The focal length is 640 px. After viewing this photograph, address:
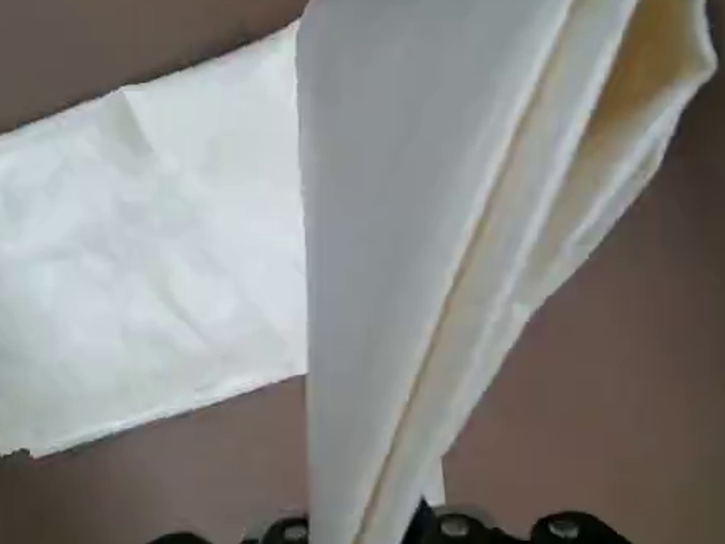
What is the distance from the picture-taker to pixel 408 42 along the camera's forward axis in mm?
113

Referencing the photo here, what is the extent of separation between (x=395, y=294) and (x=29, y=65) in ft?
1.50

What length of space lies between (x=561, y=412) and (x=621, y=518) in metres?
0.11

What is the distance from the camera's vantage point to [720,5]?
1.428 ft

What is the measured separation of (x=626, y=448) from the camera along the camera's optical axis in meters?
0.52

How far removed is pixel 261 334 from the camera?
0.50 meters

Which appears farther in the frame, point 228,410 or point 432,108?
point 228,410

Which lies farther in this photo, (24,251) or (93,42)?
(24,251)

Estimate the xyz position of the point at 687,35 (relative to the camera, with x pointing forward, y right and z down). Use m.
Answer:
(0.109, 0.058, -0.042)

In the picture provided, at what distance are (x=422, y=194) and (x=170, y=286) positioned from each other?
42.0 centimetres

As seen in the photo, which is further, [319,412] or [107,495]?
[107,495]

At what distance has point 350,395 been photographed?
12.5 centimetres

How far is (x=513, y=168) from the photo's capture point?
0.322 ft

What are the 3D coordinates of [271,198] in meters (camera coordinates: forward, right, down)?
(0.476, -0.066, -0.054)

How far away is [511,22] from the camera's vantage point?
0.09 meters

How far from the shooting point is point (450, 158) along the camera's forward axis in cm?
10.2

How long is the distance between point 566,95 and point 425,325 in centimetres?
4.4
